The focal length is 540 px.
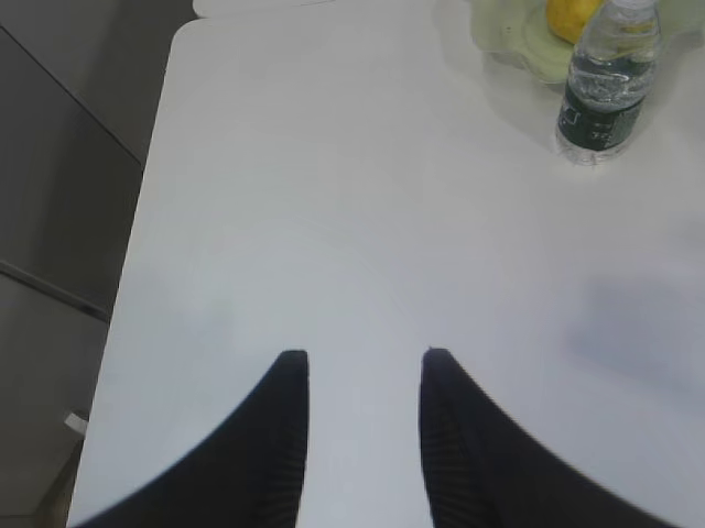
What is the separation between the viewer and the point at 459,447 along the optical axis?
83 millimetres

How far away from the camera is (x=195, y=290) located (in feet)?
1.677

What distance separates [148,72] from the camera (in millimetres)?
1274

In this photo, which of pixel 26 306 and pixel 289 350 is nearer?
pixel 289 350

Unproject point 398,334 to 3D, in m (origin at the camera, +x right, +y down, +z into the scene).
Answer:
(0.037, 0.075, 0.454)

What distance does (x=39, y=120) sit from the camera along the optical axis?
1.006 metres

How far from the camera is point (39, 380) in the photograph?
1.028 m

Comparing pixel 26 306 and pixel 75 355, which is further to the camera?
pixel 75 355

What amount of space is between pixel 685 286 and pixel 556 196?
0.121 m

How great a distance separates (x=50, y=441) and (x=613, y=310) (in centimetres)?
108.6

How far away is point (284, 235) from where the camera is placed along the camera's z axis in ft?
1.696

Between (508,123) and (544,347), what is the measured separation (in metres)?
0.217

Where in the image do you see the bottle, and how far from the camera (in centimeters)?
[609,81], 39.7 centimeters

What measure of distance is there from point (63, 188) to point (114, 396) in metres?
0.722

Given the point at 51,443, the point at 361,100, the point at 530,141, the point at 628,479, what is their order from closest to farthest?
the point at 628,479
the point at 530,141
the point at 361,100
the point at 51,443

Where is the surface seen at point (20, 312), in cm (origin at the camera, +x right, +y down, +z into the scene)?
(-59.0, 11.9, 96.8)

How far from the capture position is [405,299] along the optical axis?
1.525 feet

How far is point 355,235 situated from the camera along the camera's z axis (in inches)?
19.73
